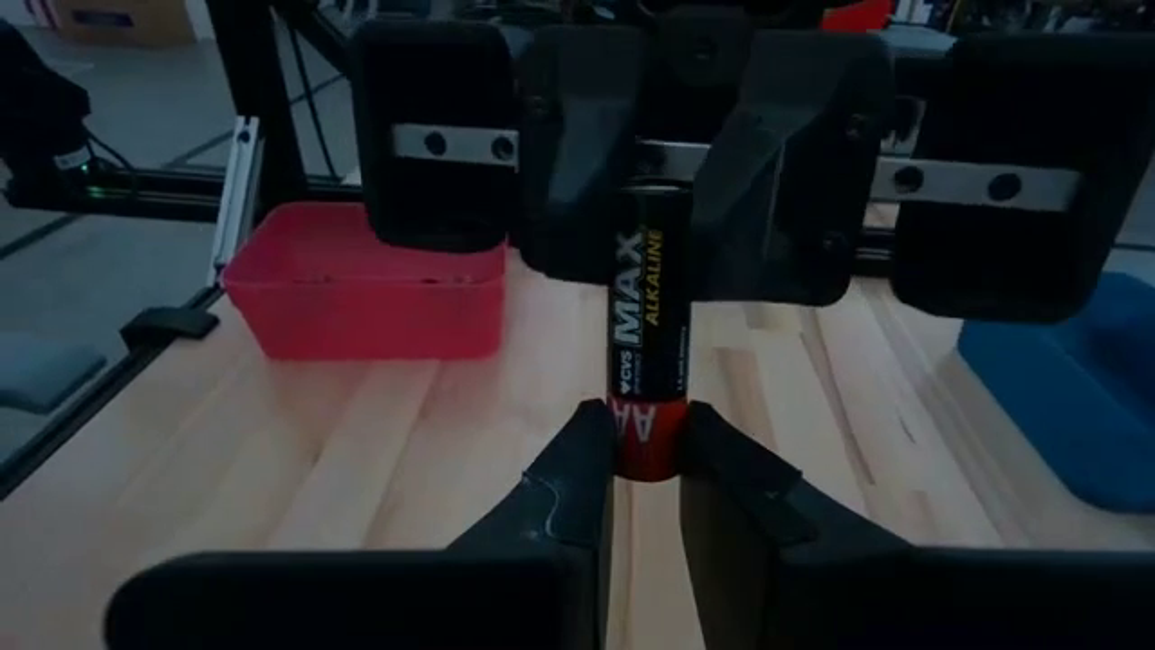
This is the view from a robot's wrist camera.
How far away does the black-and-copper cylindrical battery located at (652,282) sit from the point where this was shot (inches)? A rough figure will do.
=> 4in
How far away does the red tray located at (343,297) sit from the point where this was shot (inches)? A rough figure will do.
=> 15in
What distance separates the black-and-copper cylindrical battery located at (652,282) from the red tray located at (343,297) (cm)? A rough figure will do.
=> 33cm
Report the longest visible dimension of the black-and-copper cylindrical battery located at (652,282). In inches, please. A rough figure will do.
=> 2in
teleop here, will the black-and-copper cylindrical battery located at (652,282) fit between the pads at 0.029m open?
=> yes
